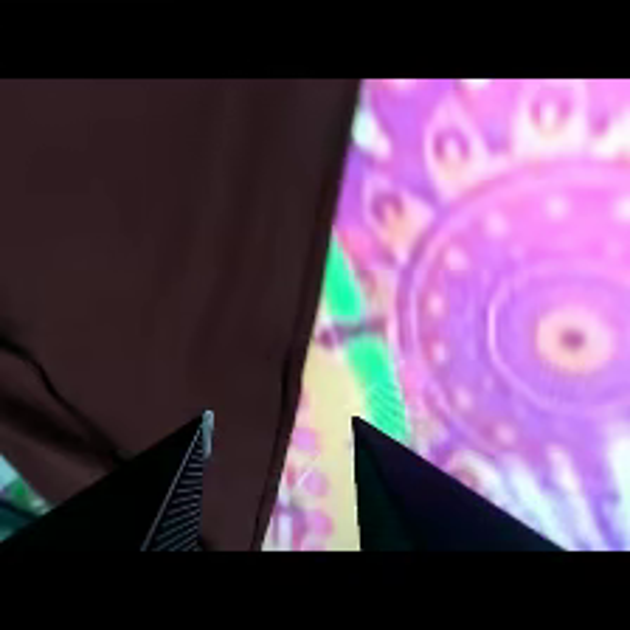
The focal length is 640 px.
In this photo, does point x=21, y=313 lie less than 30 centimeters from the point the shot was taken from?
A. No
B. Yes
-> A. No
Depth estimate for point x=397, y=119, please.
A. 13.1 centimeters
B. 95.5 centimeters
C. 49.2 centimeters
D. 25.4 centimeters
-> D. 25.4 centimeters
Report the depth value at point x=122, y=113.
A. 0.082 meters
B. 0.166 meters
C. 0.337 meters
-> C. 0.337 meters
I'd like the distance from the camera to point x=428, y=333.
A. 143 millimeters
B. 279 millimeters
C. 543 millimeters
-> B. 279 millimeters
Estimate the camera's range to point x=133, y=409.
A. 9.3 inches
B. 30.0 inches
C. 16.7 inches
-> C. 16.7 inches
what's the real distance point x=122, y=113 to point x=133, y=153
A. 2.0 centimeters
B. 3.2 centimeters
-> A. 2.0 centimeters
